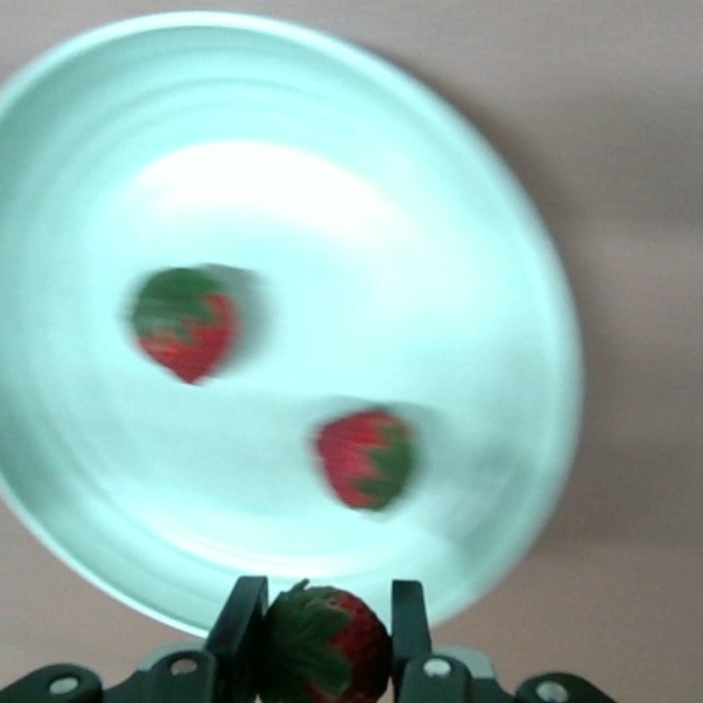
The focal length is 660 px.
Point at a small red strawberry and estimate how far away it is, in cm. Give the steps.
Position in the image: (183, 314)
Edges: (141, 290), (228, 348)
Span in pixels = sqrt((228 - 141)**2 + (348 - 290)**2) = 105 px
Actual span ~ 3.0 cm
Depth = focal length * actual span / span in pixels = 660 * 3.0 / 105 = 18.9 cm
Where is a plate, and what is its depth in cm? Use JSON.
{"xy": [255, 149], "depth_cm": 18.7}
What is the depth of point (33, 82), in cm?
17.1
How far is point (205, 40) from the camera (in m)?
0.17
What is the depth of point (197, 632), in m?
0.23
